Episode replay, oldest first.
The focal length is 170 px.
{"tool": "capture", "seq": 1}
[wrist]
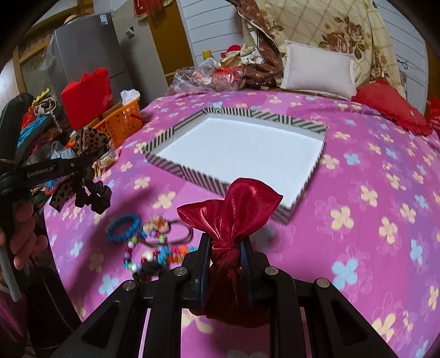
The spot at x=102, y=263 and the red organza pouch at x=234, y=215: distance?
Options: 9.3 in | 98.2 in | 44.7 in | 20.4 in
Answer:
9.3 in
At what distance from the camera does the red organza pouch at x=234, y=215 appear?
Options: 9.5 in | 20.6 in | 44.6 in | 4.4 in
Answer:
4.4 in
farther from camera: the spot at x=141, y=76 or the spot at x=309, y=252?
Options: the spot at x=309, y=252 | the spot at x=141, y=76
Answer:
the spot at x=141, y=76
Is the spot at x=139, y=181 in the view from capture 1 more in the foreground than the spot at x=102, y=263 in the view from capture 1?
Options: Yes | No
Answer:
No
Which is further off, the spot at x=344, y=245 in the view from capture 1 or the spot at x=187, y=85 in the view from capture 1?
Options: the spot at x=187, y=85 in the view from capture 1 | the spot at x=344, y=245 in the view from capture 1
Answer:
the spot at x=187, y=85 in the view from capture 1
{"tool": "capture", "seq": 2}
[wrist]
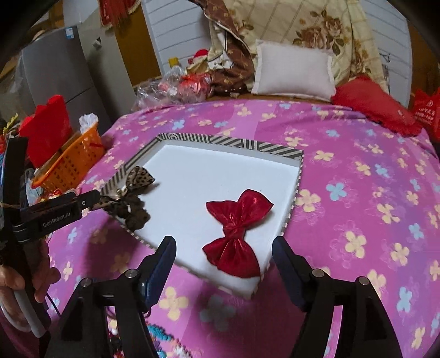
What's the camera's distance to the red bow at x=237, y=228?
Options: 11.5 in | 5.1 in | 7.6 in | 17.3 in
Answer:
7.6 in
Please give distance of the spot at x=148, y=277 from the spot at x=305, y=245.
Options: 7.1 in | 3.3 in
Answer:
7.1 in
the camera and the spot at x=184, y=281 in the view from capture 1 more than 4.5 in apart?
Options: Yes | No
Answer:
No
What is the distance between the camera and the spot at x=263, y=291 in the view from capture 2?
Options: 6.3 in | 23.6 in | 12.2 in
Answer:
6.3 in
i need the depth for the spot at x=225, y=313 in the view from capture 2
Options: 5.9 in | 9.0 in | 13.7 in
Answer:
5.9 in
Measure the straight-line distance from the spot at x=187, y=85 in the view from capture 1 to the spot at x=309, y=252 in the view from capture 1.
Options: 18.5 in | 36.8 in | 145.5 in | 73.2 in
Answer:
36.8 in
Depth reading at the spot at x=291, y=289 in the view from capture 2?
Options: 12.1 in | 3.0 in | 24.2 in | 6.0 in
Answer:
3.0 in
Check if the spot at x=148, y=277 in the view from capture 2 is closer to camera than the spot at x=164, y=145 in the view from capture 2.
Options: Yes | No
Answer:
Yes
